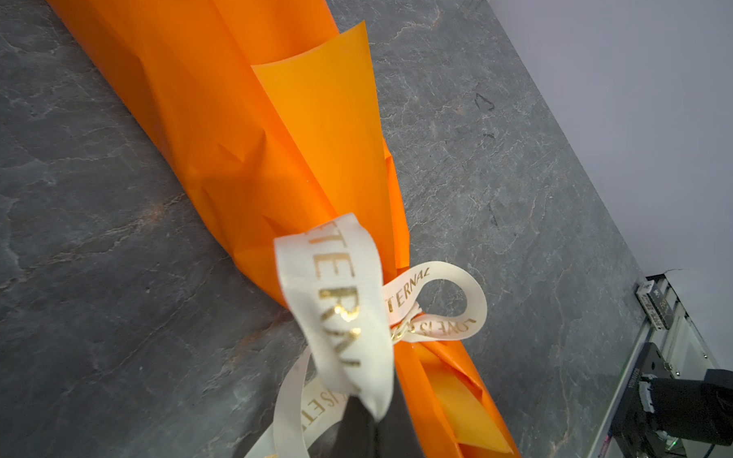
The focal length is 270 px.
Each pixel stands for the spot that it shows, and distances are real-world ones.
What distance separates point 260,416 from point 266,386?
1.5 centimetres

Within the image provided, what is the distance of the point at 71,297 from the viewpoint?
0.499 ft

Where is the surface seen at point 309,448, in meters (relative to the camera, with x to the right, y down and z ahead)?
(-0.036, 0.131, 0.179)

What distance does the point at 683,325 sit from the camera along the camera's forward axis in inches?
20.04

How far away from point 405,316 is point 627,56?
2.114 feet

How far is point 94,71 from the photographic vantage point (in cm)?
19.2

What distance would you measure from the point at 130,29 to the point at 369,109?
5.03 inches

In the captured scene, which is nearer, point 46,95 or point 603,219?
point 46,95

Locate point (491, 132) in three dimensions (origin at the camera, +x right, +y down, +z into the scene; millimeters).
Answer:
(193, -138, 416)

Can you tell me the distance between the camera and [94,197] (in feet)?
0.557

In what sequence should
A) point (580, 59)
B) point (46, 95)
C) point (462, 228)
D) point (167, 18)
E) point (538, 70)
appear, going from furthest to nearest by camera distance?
point (538, 70)
point (580, 59)
point (462, 228)
point (46, 95)
point (167, 18)

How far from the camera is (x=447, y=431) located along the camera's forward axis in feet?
0.510

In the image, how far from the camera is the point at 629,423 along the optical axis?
1.078 feet

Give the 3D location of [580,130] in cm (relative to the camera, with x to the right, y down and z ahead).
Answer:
(44.0, -19.0, 55.2)

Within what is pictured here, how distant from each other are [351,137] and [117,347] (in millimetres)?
172

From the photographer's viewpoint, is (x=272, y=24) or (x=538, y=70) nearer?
(x=272, y=24)

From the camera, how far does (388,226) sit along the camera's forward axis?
6.73 inches

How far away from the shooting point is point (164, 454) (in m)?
0.150

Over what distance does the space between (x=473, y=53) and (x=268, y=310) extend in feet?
1.692

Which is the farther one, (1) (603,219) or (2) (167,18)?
(1) (603,219)

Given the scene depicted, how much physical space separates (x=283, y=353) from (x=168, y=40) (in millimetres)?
182

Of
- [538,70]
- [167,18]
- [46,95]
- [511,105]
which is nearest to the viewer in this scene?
[167,18]

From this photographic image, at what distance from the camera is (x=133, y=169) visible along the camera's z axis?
0.184 metres
